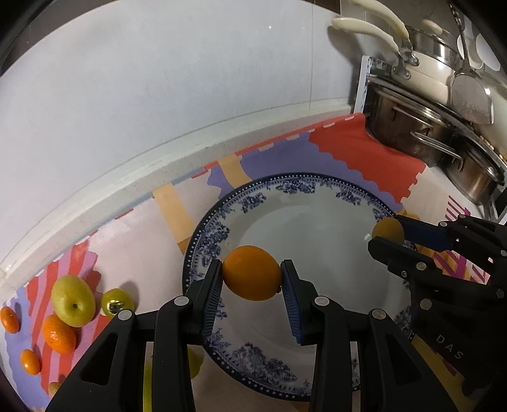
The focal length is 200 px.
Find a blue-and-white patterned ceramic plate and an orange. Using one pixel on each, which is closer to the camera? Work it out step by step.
Blue-and-white patterned ceramic plate: pixel (316, 221), depth ≈ 18.5 cm
Orange: pixel (250, 272), depth ≈ 10.0 cm
Comparison: 10.0 < 18.5
Closer: orange
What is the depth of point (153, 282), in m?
0.151
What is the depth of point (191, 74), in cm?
15.9
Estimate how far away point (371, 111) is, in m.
0.303
